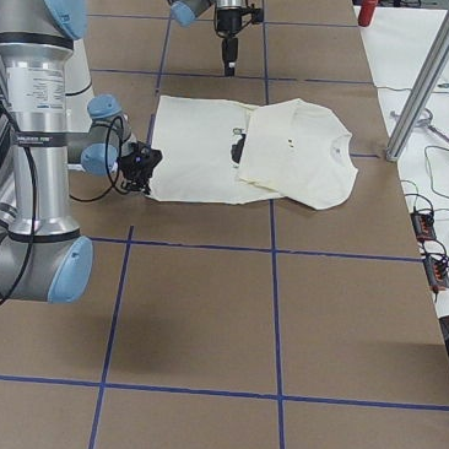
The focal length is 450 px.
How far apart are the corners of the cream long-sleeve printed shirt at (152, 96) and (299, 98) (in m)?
0.519
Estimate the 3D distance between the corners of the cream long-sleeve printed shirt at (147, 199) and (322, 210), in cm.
51.2
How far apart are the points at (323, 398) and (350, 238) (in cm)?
47.2
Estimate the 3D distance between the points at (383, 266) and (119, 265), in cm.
70.7
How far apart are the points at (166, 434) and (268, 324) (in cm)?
35.5
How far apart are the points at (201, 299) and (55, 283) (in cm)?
49.2
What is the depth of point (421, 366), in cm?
105.3
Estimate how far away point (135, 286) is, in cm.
117.5
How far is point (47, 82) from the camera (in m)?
0.670
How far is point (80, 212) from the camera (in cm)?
131.6
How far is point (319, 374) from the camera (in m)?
1.039
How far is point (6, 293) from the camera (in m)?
0.754
